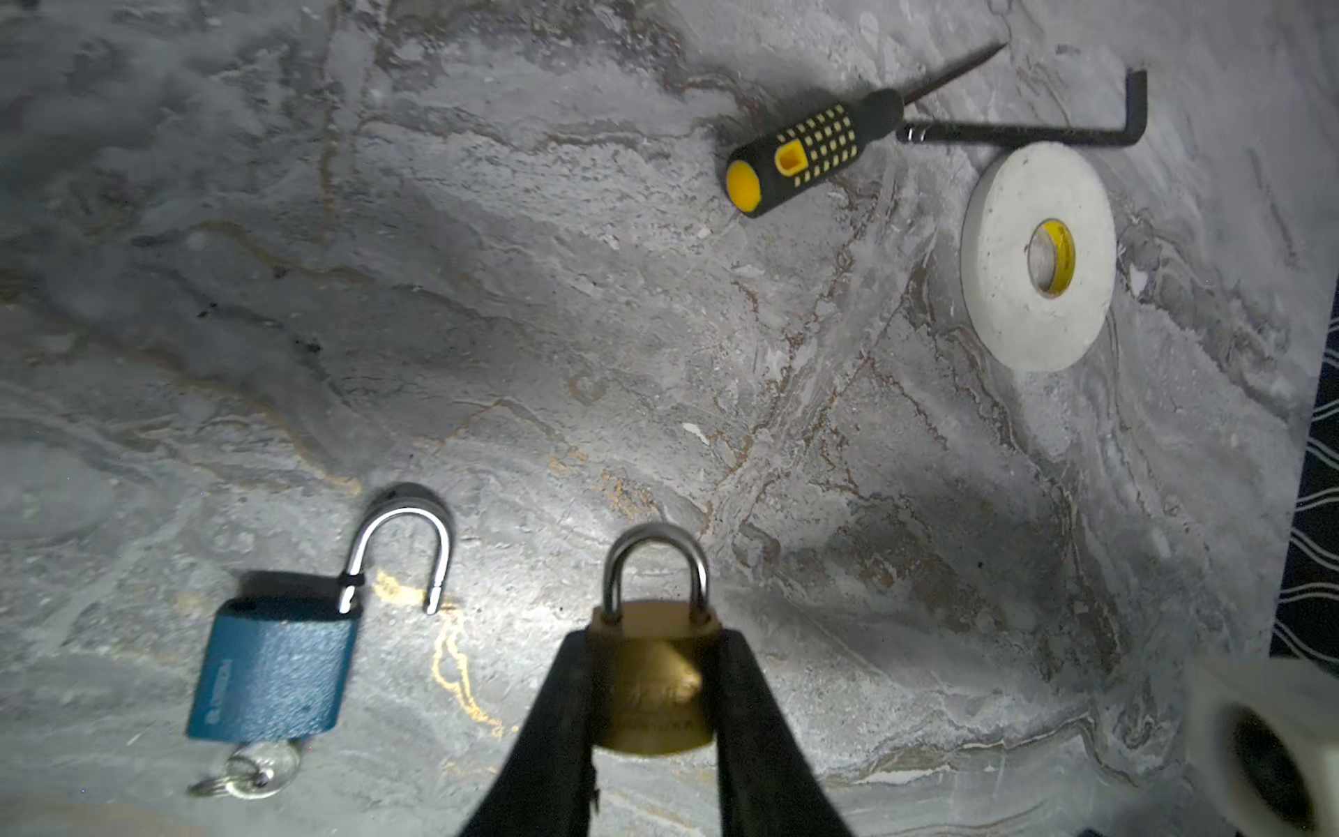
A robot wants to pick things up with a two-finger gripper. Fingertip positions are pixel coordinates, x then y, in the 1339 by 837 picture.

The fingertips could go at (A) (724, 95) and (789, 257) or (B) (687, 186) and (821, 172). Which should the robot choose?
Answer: A

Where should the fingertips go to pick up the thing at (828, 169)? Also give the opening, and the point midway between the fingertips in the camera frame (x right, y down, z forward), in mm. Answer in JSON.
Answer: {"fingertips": [[789, 98], [826, 209]], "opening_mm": 46, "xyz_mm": [66, -97, 204]}

